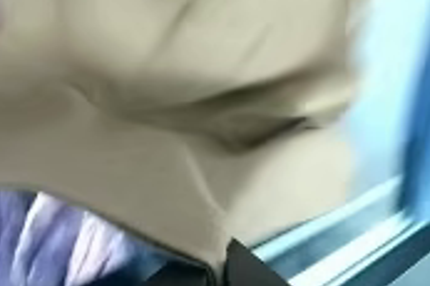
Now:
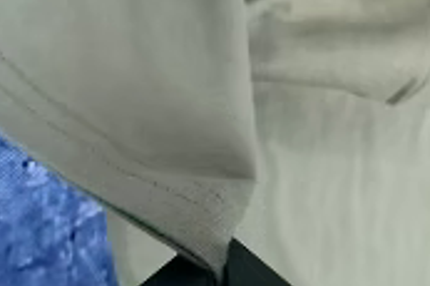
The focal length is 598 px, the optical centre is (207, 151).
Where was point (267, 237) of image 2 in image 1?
out of view
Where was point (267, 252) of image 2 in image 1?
out of view
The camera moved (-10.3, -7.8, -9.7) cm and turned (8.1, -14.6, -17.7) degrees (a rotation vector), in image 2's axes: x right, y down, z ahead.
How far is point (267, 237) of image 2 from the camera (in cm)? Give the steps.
Same point in image 1: out of view, so can't triangulate
Depth by eye ~ 34.2 cm
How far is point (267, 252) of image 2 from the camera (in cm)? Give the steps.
Same point in image 1: out of view, so can't triangulate
Depth by eye ~ 34.6 cm
